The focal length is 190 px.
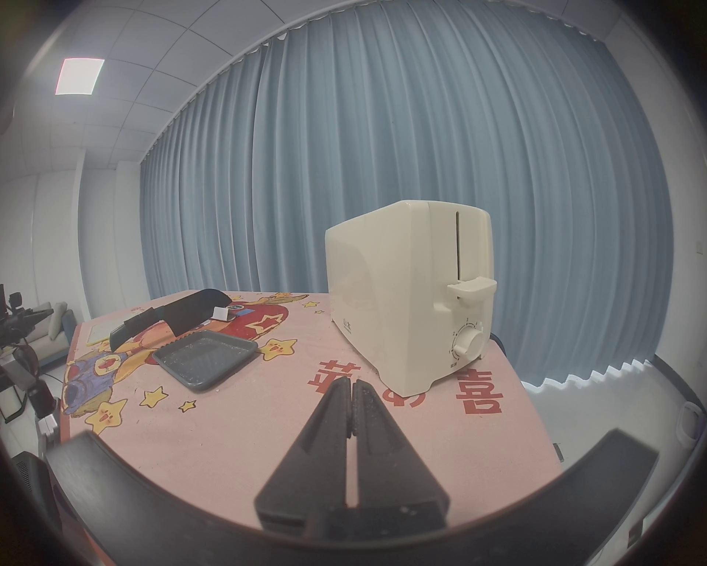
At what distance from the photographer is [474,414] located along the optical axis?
117mm

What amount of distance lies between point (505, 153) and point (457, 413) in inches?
44.52

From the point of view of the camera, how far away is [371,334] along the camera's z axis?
0.588 feet

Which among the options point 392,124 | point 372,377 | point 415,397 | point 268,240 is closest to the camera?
point 415,397

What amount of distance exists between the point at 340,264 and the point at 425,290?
12.3cm

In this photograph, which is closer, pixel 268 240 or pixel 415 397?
pixel 415 397

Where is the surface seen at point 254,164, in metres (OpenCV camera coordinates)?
(-0.660, -0.785, 1.064)

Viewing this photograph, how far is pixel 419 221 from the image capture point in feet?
0.420

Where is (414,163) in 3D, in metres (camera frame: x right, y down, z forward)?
(0.294, -0.580, 0.813)

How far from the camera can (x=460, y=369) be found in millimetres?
173

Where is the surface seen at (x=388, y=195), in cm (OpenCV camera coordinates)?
(17.5, -43.5, 90.0)

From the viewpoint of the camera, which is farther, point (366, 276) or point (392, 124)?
point (392, 124)

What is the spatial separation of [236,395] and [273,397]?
0.041 m

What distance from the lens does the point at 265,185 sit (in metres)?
1.108

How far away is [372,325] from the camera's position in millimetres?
175

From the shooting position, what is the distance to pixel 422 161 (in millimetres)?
802

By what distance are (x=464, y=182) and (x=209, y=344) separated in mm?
1081

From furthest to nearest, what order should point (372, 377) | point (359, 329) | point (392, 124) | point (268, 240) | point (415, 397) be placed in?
point (268, 240) > point (392, 124) > point (359, 329) > point (372, 377) > point (415, 397)

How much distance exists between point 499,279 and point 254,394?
104.5 centimetres

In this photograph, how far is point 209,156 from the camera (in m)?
1.244

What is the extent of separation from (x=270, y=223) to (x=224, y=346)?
1.100 m

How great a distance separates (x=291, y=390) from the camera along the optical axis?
16.8 cm
